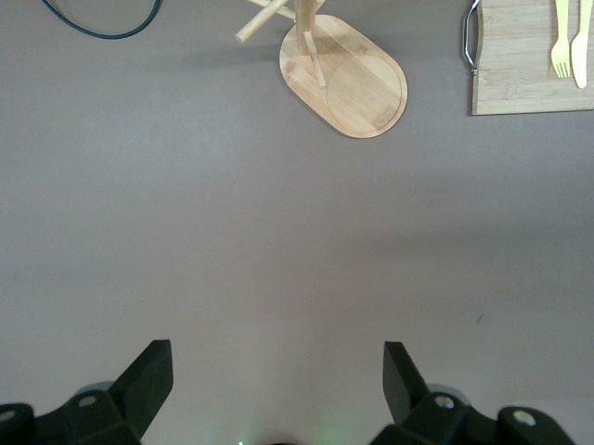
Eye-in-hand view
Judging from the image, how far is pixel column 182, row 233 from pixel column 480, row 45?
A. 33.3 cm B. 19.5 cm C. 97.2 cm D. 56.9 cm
D. 56.9 cm
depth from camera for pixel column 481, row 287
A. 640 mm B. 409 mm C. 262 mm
A. 640 mm
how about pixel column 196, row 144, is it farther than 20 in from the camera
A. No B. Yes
B. Yes
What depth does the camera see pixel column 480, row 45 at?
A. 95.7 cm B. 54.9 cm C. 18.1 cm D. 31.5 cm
B. 54.9 cm
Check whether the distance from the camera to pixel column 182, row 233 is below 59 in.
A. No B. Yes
B. Yes
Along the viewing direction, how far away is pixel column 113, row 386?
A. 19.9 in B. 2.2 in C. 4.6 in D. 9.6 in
C. 4.6 in
